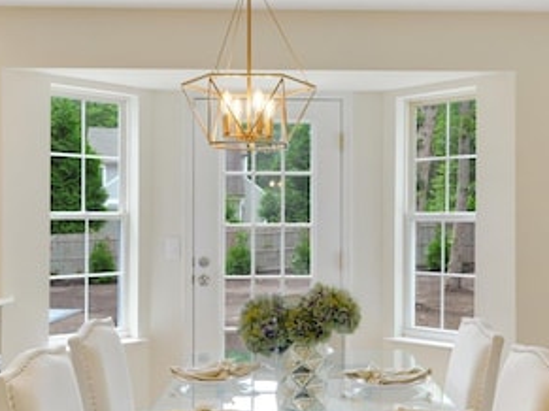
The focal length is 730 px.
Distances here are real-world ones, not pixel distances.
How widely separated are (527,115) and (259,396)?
233cm

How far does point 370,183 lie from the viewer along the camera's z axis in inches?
181

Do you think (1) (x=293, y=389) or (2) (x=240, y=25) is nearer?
(1) (x=293, y=389)

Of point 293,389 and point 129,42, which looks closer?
point 293,389

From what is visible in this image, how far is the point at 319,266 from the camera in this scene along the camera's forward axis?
15.1 feet

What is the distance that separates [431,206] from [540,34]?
3.92 feet

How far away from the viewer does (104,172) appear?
4561 mm

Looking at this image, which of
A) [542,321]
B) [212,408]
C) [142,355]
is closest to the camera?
[212,408]

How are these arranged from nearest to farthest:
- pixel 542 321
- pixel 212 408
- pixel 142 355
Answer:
pixel 212 408
pixel 542 321
pixel 142 355

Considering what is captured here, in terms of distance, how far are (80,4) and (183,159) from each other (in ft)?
3.71

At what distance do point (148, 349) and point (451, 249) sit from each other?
1.99 meters

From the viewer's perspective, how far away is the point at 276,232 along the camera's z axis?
183 inches

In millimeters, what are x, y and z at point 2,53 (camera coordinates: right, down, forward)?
(-1423, -798, 4004)

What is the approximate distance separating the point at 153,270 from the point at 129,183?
0.56 meters

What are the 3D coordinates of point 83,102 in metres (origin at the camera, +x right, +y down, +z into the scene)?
(-1.13, -0.61, 4.48)

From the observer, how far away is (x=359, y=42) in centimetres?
394

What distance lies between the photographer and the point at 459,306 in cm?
431

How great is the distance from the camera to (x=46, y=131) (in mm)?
4192

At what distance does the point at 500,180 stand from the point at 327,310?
2080mm

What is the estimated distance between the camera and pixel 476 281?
410cm

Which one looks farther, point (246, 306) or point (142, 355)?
point (142, 355)

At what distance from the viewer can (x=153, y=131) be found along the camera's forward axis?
15.4 ft

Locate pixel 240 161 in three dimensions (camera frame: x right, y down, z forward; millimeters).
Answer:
(-208, -280, 4672)
